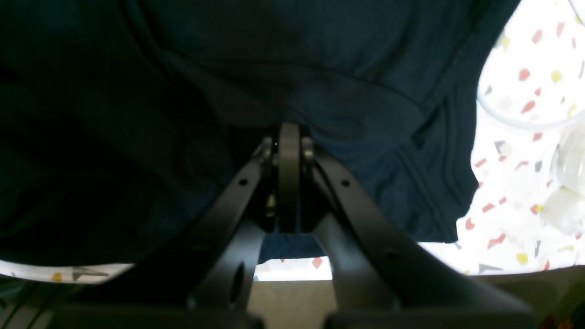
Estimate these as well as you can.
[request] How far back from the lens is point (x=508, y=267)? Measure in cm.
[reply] Approximately 22.6 cm.
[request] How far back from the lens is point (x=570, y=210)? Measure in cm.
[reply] Approximately 21.0 cm.
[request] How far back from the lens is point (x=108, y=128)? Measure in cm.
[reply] Approximately 15.0 cm.
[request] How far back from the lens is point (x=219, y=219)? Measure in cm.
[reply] Approximately 6.8 cm.
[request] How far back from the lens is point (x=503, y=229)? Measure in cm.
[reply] Approximately 21.1 cm.
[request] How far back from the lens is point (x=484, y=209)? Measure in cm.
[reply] Approximately 20.2 cm.
